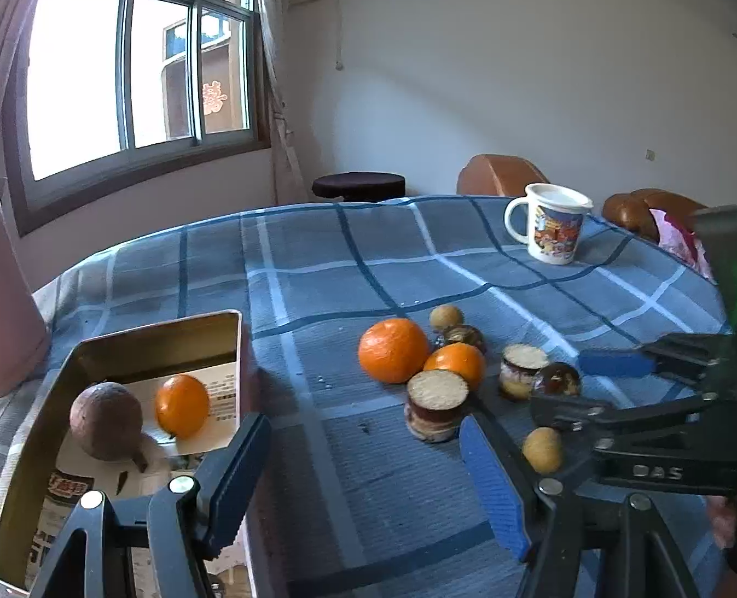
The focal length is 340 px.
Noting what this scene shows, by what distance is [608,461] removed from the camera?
96 millimetres

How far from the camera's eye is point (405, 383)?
220 mm

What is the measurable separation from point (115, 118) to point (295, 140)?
1619 mm

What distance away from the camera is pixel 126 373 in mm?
214

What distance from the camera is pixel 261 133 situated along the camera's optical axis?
208.5 cm

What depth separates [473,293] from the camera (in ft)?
1.074

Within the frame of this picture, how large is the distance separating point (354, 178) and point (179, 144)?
1184 millimetres

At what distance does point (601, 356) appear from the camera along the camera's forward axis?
0.179 metres

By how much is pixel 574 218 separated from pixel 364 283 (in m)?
0.290

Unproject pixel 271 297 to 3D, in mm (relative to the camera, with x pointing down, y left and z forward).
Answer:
(-2, 94, 317)

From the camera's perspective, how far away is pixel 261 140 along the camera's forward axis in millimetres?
2093

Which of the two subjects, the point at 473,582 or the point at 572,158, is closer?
the point at 473,582

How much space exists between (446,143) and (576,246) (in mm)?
2162

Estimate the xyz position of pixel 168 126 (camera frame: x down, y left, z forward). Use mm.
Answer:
(-911, 1004, 1332)

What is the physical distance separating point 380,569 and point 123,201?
1.433 meters

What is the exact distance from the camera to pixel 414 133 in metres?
2.274

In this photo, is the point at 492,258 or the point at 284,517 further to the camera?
the point at 492,258

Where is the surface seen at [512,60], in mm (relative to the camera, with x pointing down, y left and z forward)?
(-1752, -1036, 1814)

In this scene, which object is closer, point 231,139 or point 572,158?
point 231,139

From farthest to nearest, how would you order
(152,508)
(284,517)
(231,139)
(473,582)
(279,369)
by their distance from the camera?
(231,139), (279,369), (284,517), (473,582), (152,508)

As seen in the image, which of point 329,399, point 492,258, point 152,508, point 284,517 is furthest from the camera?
point 492,258

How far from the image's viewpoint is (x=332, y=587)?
10.3 cm

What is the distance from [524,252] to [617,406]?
12.22 inches
